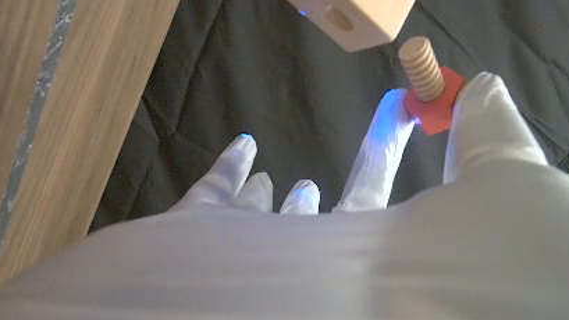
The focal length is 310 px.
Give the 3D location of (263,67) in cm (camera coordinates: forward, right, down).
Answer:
(52.1, -3.1, -13.6)

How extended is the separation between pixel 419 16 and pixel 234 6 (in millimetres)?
307

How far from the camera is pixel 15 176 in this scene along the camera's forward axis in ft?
0.901

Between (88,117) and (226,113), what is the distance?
0.212 metres

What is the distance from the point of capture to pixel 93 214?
556 millimetres

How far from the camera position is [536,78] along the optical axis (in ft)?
1.939

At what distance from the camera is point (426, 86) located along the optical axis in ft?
0.363

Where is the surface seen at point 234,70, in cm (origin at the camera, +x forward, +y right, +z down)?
(51.9, -7.8, -13.0)

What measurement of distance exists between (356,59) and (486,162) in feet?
1.613

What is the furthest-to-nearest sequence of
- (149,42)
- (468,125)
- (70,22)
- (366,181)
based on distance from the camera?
1. (149,42)
2. (70,22)
3. (366,181)
4. (468,125)

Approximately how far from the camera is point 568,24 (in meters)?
0.571

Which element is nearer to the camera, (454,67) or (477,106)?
(477,106)

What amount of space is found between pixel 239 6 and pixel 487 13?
0.432 meters

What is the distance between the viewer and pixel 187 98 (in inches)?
20.62

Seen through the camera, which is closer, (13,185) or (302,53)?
(13,185)

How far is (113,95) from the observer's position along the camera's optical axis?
39.8cm

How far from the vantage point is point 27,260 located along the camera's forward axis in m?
0.368

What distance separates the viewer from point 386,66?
1.776 ft

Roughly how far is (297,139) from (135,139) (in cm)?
26.7

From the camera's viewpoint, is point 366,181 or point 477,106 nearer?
point 477,106

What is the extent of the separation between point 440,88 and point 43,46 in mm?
265

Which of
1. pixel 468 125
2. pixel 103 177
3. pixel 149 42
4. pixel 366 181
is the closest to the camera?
pixel 468 125

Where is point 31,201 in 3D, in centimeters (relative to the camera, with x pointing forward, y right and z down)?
(31.7, -24.5, 3.9)
